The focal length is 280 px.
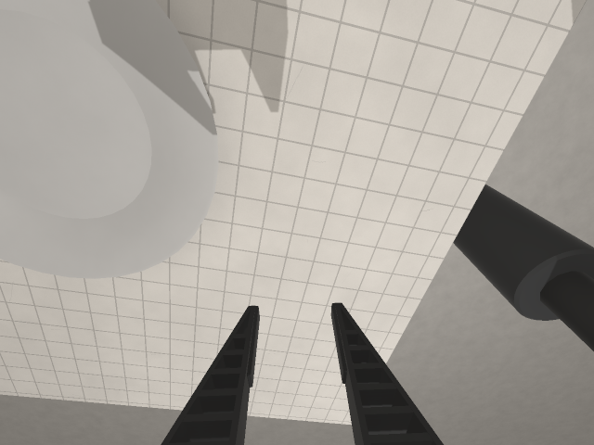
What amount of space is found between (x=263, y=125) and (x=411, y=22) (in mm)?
119

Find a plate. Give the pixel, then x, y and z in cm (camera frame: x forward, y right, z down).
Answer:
(99, 137), at (21.1, -14.7, -6.3)

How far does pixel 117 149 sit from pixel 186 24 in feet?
0.34

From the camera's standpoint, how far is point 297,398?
0.38 meters

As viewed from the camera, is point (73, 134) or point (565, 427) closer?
point (73, 134)

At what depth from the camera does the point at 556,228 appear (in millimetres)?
289

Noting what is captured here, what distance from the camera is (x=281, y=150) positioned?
0.22 meters

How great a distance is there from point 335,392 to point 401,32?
1.318 feet

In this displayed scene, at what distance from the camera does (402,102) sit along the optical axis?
0.21 metres

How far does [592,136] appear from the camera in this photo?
0.93 metres

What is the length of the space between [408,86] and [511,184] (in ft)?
3.47

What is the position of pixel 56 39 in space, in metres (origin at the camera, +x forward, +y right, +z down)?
(0.182, -0.154, -0.117)

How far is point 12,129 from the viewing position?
20.7cm

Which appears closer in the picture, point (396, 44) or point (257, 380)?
point (396, 44)

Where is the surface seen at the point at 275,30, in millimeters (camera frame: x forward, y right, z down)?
(186, -14, -126)

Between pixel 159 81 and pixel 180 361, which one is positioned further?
pixel 180 361

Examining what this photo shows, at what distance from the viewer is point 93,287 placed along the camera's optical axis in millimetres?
284

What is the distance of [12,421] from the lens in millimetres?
1633
